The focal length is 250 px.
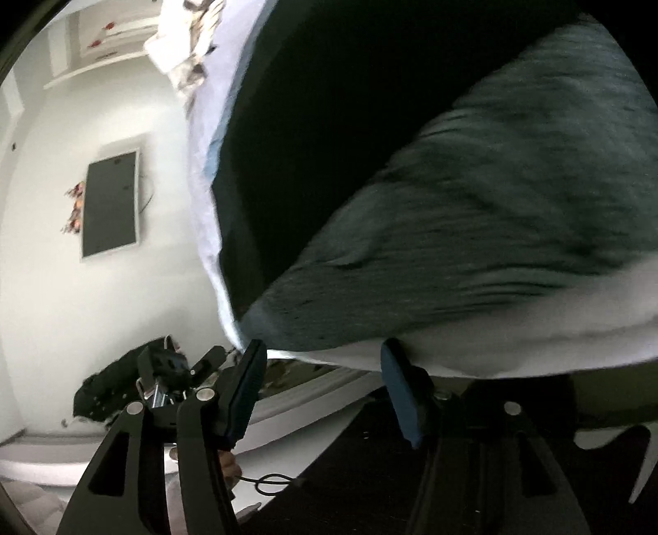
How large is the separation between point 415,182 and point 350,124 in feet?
0.114

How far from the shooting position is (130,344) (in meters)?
1.009

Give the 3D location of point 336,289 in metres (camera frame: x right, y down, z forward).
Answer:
(0.005, 0.004, 0.106)

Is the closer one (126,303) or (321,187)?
(321,187)

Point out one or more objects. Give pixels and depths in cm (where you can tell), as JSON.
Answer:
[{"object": "wall-mounted screen", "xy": [109, 204]}, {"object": "pants", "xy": [321, 144], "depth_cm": 9.6}]

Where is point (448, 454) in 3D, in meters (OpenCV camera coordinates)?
(0.031, 0.044, 0.047)

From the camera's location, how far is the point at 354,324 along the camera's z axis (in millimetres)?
107

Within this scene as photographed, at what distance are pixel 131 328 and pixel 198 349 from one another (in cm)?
39.8

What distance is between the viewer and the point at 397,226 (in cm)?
7.2

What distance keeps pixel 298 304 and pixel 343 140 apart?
0.284ft

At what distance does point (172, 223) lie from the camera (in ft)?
4.017

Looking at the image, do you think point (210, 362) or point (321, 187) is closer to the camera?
point (321, 187)

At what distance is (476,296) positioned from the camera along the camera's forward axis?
6.2 centimetres

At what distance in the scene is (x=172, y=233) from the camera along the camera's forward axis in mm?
1219

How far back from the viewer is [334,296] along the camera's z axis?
110mm

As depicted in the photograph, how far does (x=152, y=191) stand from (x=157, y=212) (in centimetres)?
15.0

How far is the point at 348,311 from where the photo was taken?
10.6 centimetres

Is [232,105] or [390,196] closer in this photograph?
[390,196]
